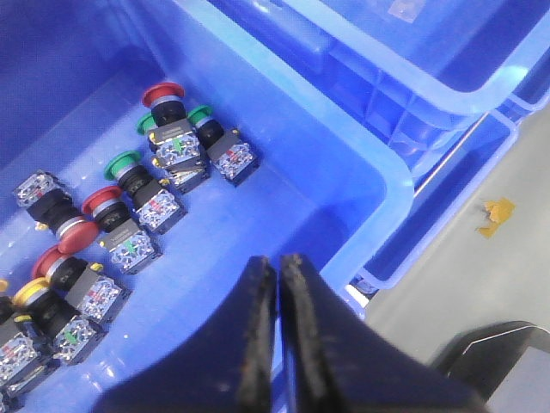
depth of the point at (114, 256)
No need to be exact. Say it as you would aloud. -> thirty-seven centimetres
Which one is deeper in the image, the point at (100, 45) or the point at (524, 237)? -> the point at (524, 237)
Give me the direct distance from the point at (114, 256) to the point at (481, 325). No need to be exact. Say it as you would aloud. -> ninety-eight centimetres
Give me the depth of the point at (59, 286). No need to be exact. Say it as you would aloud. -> thirty-six centimetres
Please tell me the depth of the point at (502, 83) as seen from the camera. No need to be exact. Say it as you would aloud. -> twenty-five centimetres
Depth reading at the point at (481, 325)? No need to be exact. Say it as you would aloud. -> one hundred five centimetres
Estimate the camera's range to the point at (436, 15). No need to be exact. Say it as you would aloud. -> forty-six centimetres
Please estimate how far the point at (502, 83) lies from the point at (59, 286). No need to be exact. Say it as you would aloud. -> thirty-seven centimetres
